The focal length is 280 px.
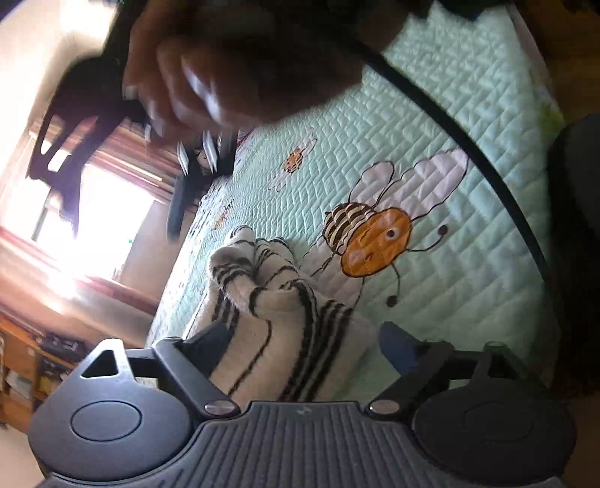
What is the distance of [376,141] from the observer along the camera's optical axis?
305mm

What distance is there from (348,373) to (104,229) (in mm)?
2827

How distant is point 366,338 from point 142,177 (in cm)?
261.6

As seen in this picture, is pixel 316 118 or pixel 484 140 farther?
pixel 316 118

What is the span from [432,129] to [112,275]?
2.693 metres

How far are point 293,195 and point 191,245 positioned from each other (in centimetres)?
104.6

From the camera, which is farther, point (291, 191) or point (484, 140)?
point (291, 191)

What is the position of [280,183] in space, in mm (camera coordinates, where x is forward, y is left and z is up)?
(534, 46, 146)

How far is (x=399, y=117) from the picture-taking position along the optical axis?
286 millimetres

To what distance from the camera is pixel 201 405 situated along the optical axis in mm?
61

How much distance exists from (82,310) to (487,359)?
8.877ft

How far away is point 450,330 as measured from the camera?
0.154 m

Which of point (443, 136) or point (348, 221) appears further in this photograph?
point (348, 221)

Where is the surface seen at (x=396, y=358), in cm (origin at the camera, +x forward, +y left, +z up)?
(10.8, -3.9, -4.2)

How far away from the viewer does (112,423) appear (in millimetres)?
45

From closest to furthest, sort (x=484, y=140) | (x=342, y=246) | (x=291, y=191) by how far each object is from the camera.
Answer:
(x=484, y=140)
(x=342, y=246)
(x=291, y=191)

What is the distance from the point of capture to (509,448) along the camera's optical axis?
0.119ft

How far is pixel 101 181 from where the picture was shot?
7.369 ft

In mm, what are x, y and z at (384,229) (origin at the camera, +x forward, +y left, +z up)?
(241, -71, 26)

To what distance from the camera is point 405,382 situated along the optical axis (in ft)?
0.231

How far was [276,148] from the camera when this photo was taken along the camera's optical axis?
0.686 meters

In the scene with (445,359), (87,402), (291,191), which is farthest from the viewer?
(291,191)

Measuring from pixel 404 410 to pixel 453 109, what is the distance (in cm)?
27.6
